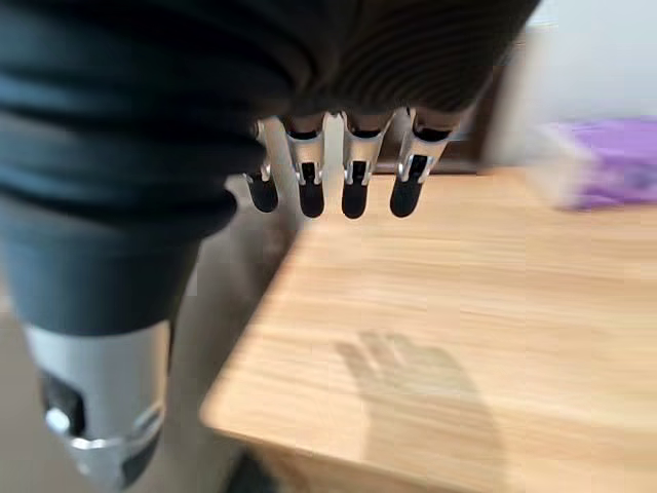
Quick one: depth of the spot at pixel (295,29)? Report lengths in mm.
62mm
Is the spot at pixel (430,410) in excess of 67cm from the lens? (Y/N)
N
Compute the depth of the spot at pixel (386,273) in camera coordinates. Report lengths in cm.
44.4cm
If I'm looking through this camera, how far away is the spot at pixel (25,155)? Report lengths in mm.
58mm
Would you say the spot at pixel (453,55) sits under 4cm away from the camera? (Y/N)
N
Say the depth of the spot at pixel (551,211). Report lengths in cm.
49.1cm
